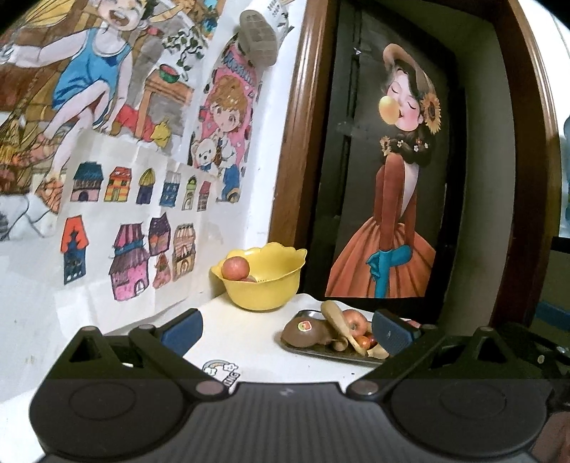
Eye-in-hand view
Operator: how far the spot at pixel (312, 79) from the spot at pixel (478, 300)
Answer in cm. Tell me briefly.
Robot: It comes to 130.9 cm.
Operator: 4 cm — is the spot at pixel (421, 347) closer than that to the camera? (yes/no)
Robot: no
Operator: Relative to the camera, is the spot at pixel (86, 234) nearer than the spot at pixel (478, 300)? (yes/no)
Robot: yes
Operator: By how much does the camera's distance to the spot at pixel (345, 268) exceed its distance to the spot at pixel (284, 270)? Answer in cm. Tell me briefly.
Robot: 35.9 cm, approximately.
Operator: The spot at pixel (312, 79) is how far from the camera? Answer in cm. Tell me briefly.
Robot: Somewhere near 68.4 cm.
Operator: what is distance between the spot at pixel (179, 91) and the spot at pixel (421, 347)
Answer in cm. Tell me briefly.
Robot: roughly 46.2 cm
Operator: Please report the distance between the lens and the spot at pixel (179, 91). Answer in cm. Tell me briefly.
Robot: It's 35.6 cm away.
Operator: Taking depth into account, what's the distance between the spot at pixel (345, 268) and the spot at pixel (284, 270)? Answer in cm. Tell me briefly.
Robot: Straight line: 43.1 cm.
